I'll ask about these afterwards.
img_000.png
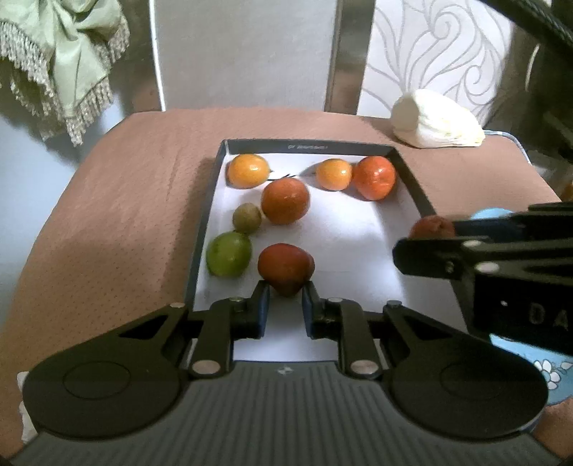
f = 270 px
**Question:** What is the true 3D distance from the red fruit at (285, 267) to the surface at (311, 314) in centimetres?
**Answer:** 4.7 centimetres

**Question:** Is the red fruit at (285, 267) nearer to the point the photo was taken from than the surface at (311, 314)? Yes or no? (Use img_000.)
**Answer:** no

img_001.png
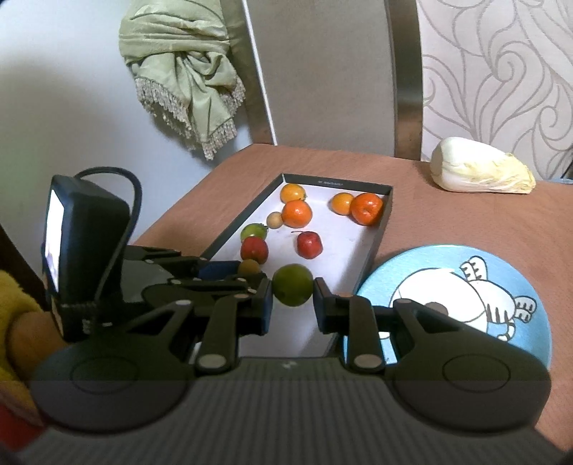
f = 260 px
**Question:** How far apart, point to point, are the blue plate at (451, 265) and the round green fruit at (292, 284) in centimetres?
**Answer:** 20.0 centimetres

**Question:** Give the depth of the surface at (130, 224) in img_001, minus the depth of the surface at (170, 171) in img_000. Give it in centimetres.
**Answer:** -16.3 centimetres

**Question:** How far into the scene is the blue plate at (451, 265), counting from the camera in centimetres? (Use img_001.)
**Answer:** 24.3 centimetres

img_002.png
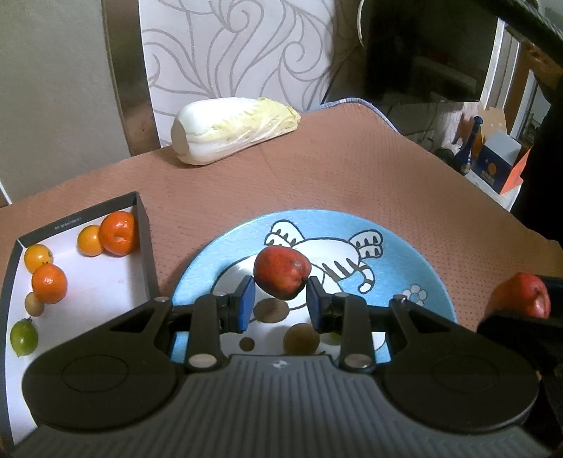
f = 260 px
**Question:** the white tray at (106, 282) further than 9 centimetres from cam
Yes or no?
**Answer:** yes

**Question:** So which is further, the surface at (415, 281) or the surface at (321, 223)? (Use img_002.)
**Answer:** the surface at (321, 223)

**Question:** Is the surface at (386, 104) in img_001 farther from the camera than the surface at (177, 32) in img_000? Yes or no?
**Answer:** yes

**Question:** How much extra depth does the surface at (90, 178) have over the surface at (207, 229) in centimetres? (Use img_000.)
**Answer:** 7.5 centimetres

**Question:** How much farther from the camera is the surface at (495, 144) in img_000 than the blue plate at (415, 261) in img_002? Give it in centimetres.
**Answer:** 22.4 centimetres

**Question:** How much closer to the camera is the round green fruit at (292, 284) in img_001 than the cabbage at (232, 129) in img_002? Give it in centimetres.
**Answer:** 17.9 centimetres

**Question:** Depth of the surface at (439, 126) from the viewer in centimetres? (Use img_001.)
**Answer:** 48.3 centimetres

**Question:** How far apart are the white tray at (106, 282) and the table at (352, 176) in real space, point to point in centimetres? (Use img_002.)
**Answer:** 30.8 centimetres

